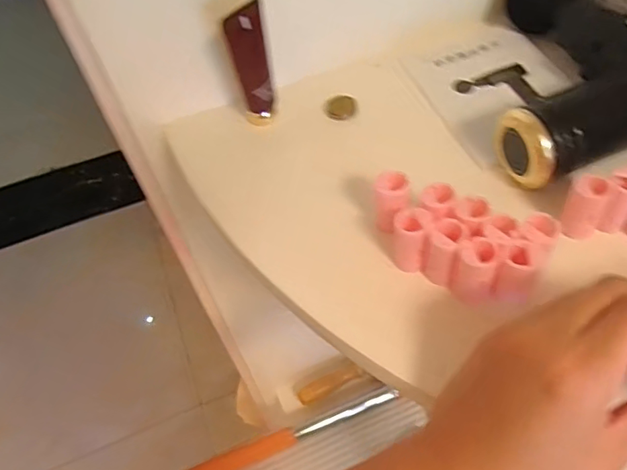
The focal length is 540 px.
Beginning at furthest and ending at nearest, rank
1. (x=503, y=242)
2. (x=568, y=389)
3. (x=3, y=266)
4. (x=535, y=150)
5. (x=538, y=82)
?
(x=3, y=266) > (x=538, y=82) > (x=535, y=150) > (x=503, y=242) > (x=568, y=389)

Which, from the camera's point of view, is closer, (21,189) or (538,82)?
(538,82)

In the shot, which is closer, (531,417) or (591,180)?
(531,417)

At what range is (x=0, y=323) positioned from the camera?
1651mm

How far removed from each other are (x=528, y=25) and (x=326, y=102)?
0.165 meters

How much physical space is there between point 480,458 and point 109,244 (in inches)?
70.25

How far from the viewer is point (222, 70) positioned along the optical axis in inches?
14.53

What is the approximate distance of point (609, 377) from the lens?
185mm

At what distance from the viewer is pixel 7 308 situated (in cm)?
168.0

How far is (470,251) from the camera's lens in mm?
256

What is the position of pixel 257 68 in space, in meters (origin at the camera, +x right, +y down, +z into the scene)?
(-0.035, -0.106, 0.345)

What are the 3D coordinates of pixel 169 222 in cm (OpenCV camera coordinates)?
(-12.5, -1.1, 47.7)

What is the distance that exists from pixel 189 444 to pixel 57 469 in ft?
1.159

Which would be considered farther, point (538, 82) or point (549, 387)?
point (538, 82)

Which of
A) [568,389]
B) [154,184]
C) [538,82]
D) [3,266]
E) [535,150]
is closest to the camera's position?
[568,389]

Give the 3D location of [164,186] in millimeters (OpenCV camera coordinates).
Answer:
(-120, -39, 444)

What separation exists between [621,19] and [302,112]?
21.1cm

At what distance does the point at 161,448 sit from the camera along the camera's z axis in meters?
1.437

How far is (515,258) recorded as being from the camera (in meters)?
0.252

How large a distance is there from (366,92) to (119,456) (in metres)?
1.374

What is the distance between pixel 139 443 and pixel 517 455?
4.729 ft

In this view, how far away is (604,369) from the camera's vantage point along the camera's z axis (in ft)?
0.607

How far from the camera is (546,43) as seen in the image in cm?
39.4
